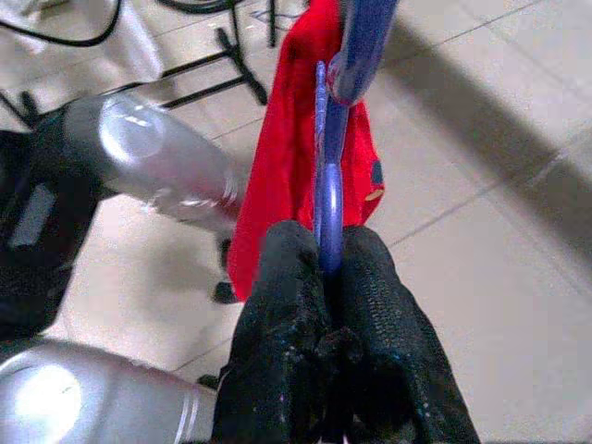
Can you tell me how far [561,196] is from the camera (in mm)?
1003

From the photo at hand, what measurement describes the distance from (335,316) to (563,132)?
1.340 meters

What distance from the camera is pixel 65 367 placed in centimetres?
25.0

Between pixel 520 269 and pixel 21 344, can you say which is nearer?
pixel 21 344

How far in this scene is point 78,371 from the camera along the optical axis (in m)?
0.253

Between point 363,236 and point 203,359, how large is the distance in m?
0.844

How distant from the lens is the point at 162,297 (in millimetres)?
905

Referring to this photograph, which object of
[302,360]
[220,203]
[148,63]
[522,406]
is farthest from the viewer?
[148,63]

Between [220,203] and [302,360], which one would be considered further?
[220,203]

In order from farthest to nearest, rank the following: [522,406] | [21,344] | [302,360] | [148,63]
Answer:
[148,63], [522,406], [21,344], [302,360]

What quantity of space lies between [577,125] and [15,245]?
1393 mm

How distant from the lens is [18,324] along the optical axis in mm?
258

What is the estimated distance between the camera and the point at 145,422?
266 mm

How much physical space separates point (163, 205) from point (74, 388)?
19.1cm

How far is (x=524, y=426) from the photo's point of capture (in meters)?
0.766

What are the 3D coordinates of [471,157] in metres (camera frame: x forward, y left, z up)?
(1.072, -0.518, 0.173)

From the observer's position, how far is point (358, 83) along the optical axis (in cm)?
6.4

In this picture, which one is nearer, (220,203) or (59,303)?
(59,303)

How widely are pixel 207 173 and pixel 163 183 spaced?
0.177 feet

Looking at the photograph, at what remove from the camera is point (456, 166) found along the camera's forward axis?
3.475ft

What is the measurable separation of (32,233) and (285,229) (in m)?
0.261

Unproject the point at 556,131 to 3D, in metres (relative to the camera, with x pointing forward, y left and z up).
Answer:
(1.109, -0.793, 0.257)

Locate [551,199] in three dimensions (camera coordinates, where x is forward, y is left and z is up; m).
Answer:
(1.000, -0.703, 0.049)
